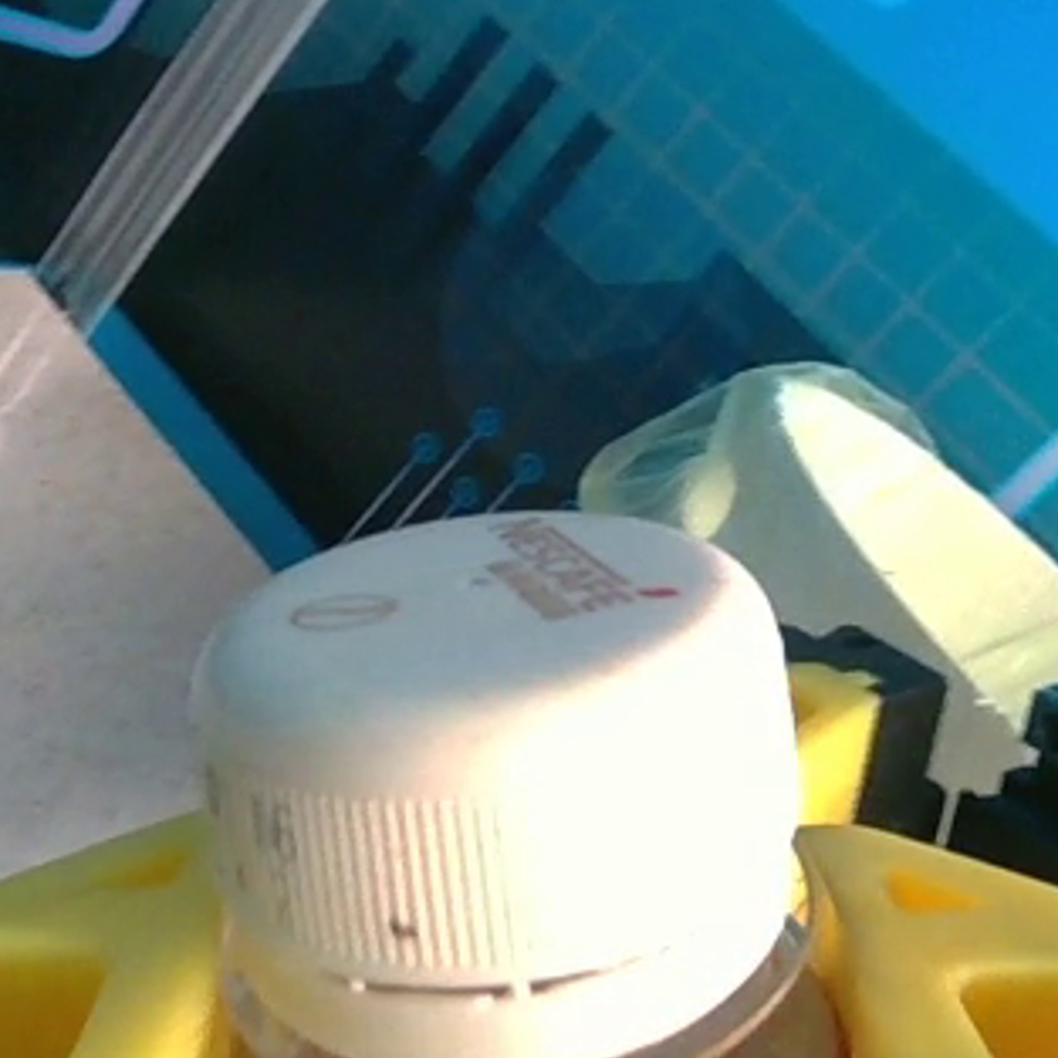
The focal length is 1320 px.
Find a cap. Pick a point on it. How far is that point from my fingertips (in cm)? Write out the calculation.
Where the fingertips would meet: pixel (544, 890), depth ~ 9.3 cm
Cap: pixel (501, 738), depth ~ 5.6 cm
Ahead = object depth - fingertip depth = 5.6 - 9.3 = -3.7 cm
Right of the fingertips ~ -0.2 cm
Down from the fingertips ~ -2.0 cm
Straight-line distance = sqrt(ahead**2 + right**2 + down**2) = sqrt((-3.7)**2 + (-0.2)**2 + (-2.0)**2) = 4.2 cm
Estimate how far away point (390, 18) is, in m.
0.770
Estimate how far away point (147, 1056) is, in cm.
6.1
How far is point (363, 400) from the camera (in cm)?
79.3
